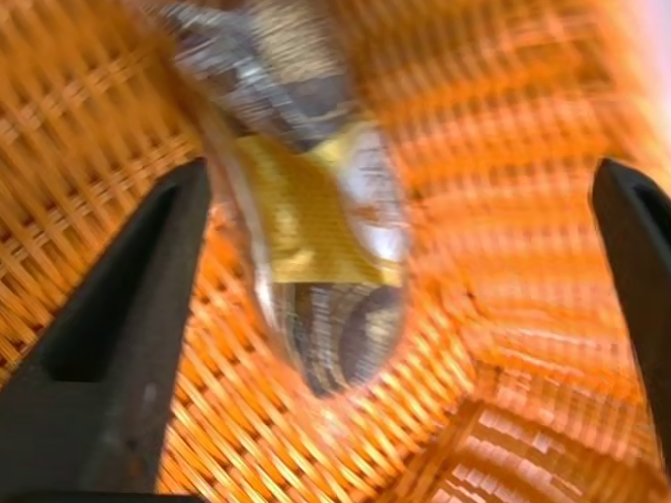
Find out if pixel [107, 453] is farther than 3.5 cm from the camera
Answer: Yes
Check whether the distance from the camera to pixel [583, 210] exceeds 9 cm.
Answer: Yes
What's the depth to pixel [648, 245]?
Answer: 9.7 cm
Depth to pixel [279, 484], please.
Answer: 21.5 cm
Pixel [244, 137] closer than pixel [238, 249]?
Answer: Yes
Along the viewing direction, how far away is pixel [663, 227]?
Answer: 10.2 cm
